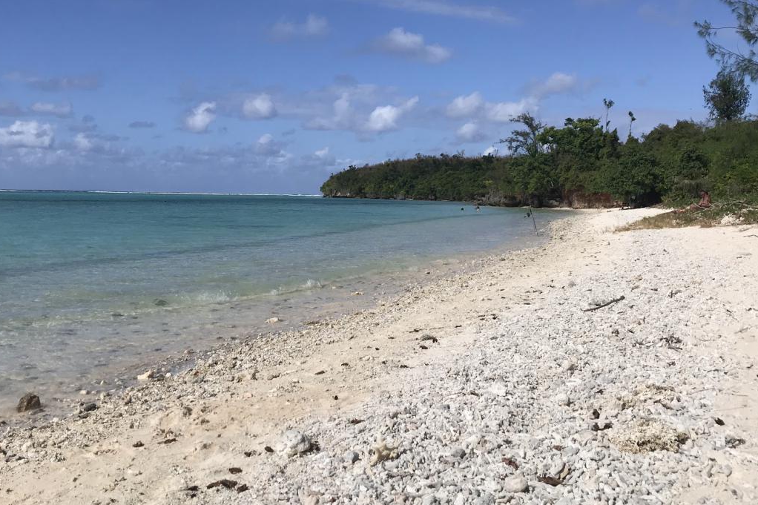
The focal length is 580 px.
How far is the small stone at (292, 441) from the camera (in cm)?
450.8
